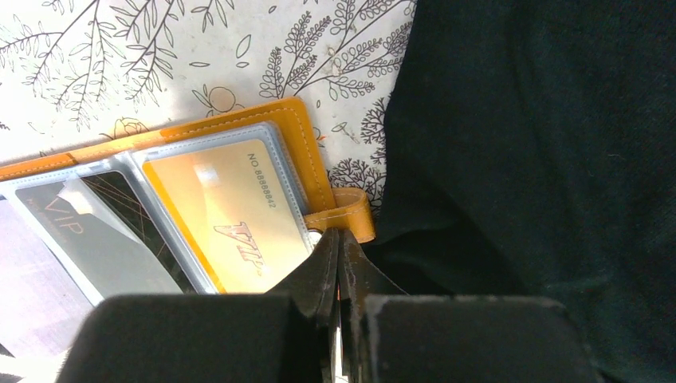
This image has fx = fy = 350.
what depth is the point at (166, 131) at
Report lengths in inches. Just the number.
5.3

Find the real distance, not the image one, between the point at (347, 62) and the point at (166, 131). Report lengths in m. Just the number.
0.076

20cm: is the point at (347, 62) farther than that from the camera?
No.

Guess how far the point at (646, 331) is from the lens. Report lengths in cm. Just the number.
9.8

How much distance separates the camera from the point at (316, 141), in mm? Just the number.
136

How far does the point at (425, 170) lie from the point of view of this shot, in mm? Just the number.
126

